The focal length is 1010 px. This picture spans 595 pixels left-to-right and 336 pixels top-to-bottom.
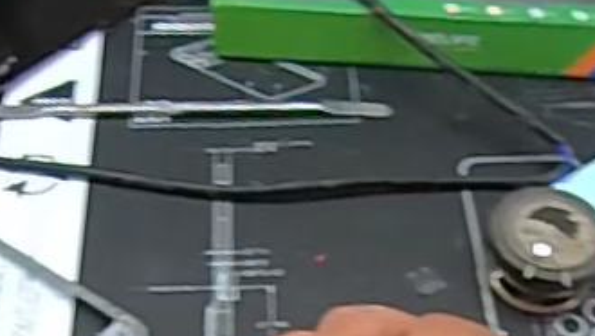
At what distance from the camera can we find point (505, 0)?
1.347 ft

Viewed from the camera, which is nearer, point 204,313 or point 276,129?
point 204,313

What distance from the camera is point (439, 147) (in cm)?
40.2

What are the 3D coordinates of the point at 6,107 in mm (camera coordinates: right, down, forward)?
(-121, -25, 412)

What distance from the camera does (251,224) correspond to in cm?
37.6

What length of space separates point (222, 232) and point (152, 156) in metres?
0.047

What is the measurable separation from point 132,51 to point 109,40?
1.3 centimetres

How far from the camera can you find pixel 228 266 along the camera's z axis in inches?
14.31

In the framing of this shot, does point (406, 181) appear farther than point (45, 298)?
Yes

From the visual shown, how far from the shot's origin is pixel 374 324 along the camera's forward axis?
28.1cm

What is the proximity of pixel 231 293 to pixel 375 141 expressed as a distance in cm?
9.1

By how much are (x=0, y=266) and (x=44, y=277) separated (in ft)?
0.059

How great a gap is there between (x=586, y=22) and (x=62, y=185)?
8.39 inches

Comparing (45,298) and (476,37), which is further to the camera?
(476,37)

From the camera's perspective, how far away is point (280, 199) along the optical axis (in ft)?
1.257

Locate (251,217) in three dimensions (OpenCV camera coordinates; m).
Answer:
(-0.017, 0.019, 0.378)

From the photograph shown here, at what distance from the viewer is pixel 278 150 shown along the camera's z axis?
0.401 metres

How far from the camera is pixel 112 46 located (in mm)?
435

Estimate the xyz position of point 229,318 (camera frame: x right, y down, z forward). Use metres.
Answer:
(-0.023, 0.052, 0.349)

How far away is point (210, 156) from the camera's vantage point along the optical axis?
1.302ft
